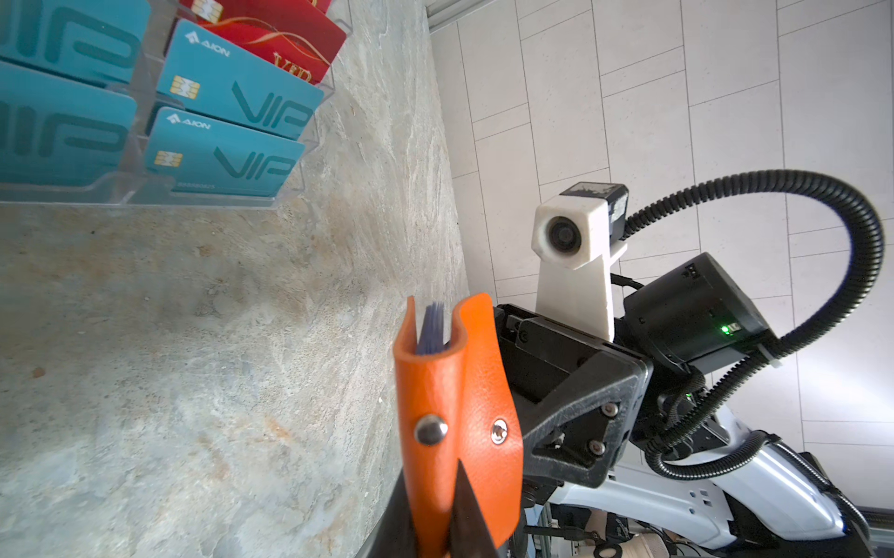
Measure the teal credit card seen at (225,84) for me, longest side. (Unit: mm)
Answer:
80 mm
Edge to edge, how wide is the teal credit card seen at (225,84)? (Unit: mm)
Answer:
36 mm
